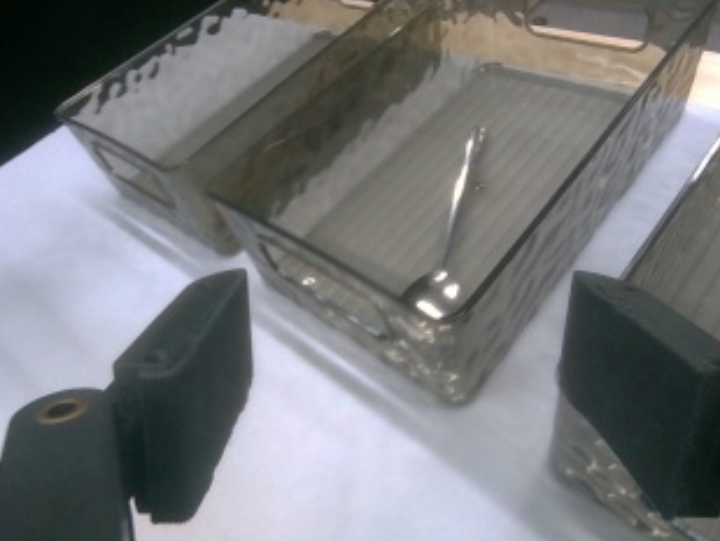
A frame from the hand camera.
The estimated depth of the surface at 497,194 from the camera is 31.2 cm.
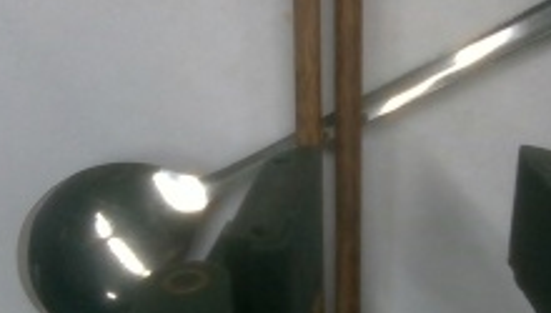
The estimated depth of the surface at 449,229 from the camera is 12.9 cm.
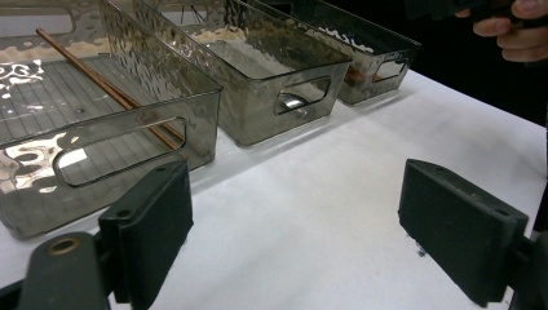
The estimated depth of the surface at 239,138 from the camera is 28.0 cm.
